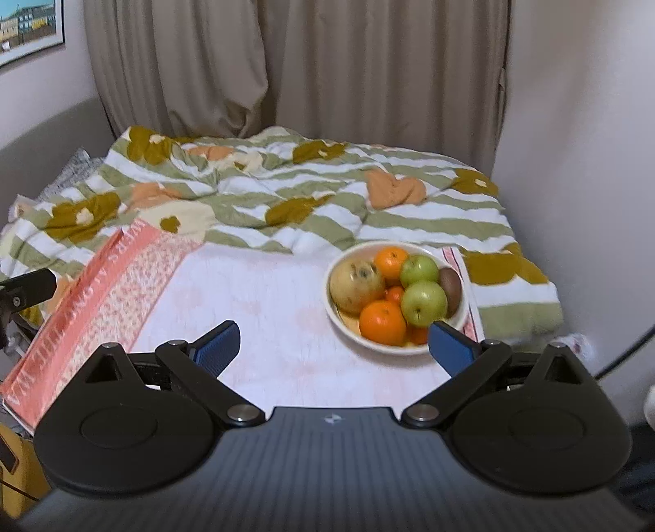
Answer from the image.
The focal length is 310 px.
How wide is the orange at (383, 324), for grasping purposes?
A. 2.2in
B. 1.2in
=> A
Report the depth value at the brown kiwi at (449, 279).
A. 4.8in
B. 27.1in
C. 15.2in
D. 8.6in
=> C
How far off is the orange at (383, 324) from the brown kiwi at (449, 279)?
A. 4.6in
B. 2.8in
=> A
